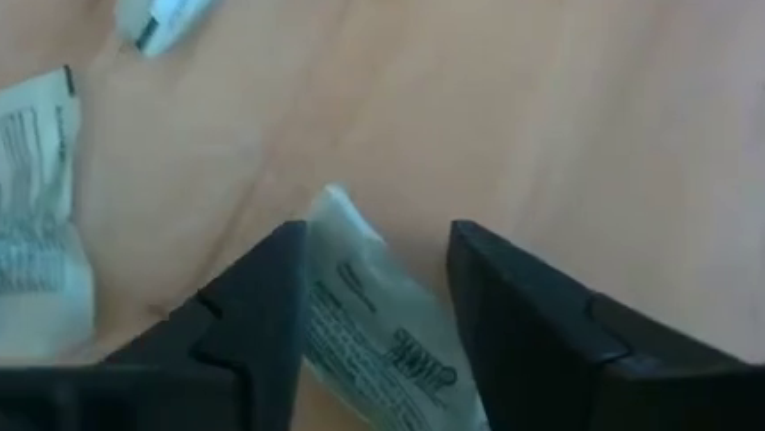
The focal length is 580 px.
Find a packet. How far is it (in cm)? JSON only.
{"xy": [344, 255], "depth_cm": 10.6}
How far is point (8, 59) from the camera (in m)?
0.13
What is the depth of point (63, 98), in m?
0.12
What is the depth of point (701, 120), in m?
0.12
